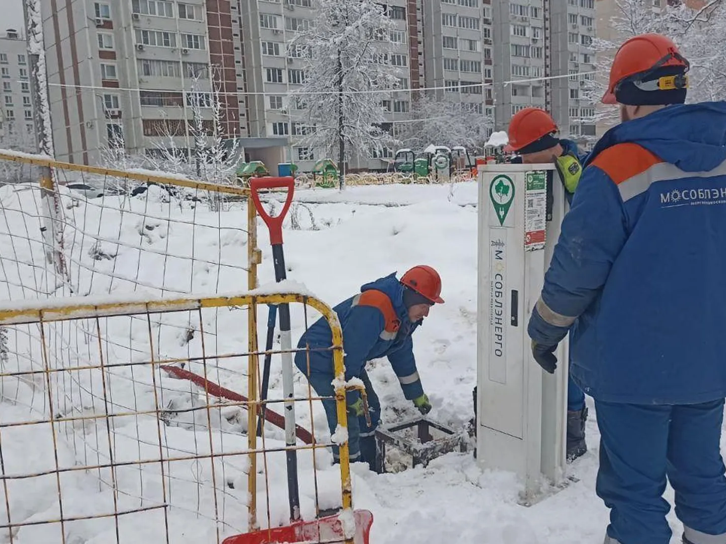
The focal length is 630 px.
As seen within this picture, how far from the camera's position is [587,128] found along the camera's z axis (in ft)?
222

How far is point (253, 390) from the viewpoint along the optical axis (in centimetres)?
279

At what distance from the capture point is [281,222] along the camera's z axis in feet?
8.60

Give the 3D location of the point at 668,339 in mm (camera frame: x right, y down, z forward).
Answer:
(998, 220, 1995)

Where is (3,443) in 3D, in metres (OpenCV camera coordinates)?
(-1.80, 0.86, 3.26)

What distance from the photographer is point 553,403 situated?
3.14 meters

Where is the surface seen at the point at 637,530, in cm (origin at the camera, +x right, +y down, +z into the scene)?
(96, 91, 215)

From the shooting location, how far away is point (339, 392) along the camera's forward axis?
2162mm

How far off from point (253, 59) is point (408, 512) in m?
48.3

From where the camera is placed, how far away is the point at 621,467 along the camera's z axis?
216cm

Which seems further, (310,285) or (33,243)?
(33,243)

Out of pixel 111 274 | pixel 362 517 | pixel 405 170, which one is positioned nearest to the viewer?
pixel 362 517

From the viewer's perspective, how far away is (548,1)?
205ft

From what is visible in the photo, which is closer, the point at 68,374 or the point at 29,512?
the point at 29,512

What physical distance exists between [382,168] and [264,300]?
46.6m

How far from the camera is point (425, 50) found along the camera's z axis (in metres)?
56.8

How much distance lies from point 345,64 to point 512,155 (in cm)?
2479

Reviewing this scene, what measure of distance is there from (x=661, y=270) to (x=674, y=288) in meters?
0.07

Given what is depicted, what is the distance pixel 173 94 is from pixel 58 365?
41.9 m

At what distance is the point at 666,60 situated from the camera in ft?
6.74

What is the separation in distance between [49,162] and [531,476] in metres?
3.00

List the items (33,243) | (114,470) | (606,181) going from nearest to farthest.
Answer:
(606,181)
(114,470)
(33,243)

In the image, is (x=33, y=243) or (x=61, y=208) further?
(x=33, y=243)
